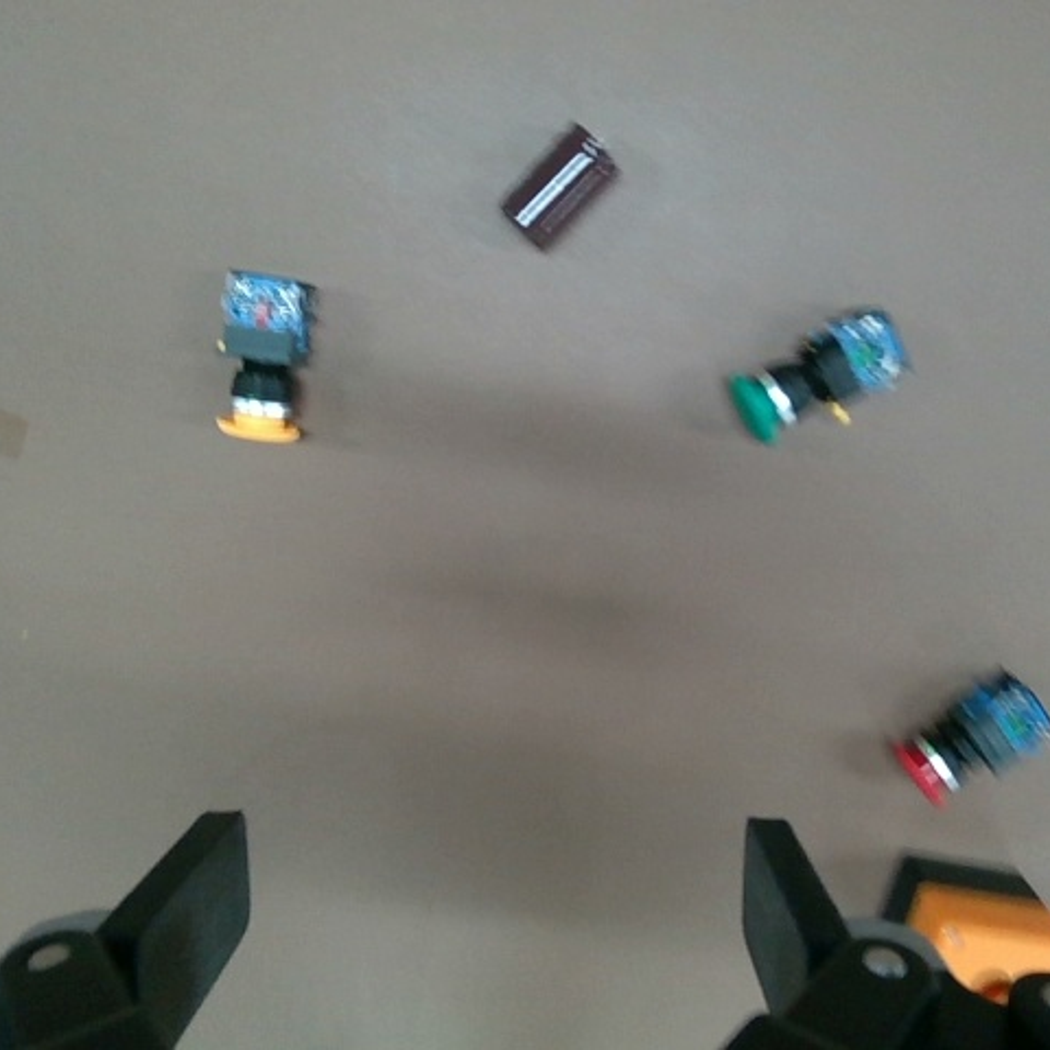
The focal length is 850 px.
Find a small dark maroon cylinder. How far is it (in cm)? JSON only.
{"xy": [576, 169], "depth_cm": 37.9}
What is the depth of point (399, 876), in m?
0.512
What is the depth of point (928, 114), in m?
0.393
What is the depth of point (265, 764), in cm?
49.3
